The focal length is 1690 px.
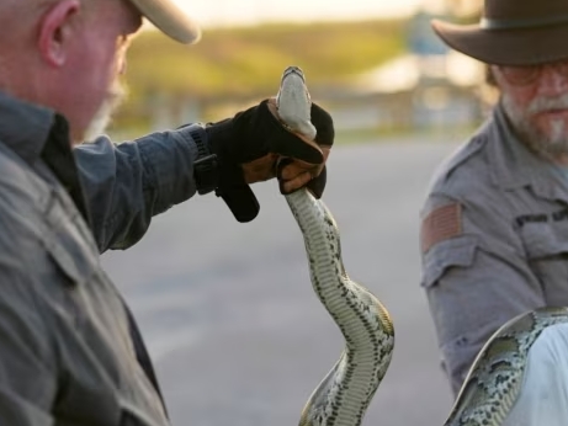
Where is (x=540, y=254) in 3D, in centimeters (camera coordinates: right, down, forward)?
(69, 11, 451)

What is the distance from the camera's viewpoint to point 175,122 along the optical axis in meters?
40.4

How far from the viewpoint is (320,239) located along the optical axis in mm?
3780

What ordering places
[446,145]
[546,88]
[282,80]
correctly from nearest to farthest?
[282,80]
[546,88]
[446,145]

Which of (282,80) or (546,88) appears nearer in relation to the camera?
(282,80)

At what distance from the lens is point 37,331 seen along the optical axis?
106 inches

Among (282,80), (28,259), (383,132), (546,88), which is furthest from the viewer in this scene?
(383,132)

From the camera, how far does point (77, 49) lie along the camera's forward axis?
3.00m

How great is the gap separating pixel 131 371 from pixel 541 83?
2.14 m

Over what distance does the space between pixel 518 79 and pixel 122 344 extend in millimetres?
2146

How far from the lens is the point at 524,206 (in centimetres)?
460

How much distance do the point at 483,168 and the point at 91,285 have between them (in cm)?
205

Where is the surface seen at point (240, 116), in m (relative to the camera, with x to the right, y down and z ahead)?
(-0.10, -0.23, 4.02)

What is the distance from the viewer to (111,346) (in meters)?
2.85

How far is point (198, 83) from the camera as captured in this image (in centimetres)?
7564

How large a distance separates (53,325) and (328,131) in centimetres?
131

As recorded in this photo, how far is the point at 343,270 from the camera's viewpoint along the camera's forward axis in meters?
3.97

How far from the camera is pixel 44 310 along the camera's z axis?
8.91ft

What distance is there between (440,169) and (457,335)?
22.9 inches

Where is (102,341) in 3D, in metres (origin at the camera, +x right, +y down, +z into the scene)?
(-0.30, 0.21, 2.83)

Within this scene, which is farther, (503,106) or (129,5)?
(503,106)

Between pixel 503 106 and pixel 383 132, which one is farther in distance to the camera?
pixel 383 132

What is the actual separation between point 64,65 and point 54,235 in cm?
35
